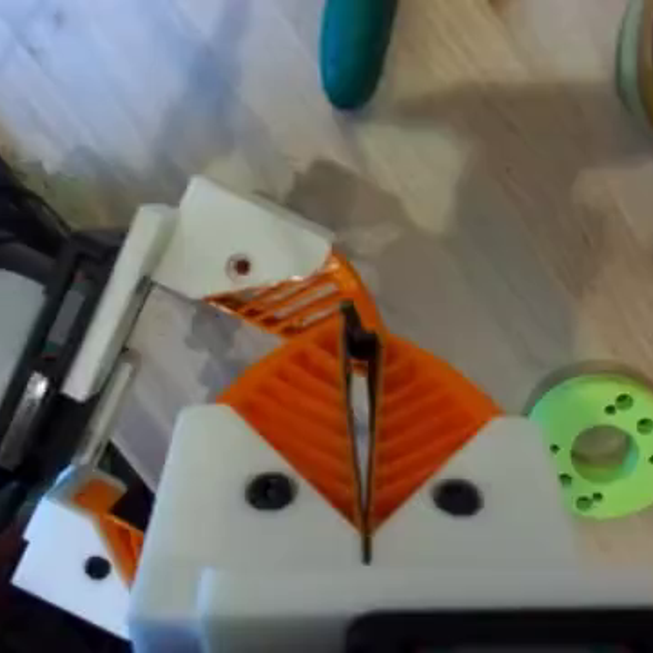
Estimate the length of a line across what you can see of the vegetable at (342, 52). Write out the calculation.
Real size ≈ 3.6 cm
Edges: (317, 51), (386, 56)
Size in pixels = √((386 − 317)² + (56 − 51)²) = 69 px
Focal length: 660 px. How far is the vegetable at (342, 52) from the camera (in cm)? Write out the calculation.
Distance = focal length × real size / size in pixels = 660 × 3.6 / 69 = 34.4 cm
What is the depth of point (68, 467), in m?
0.263
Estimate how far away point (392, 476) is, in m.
0.147
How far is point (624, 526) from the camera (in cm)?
42.0
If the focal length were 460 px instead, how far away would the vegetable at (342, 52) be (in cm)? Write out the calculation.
Distance = focal length × real size / size in pixels = 460 × 3.6 / 69 = 24.0 cm
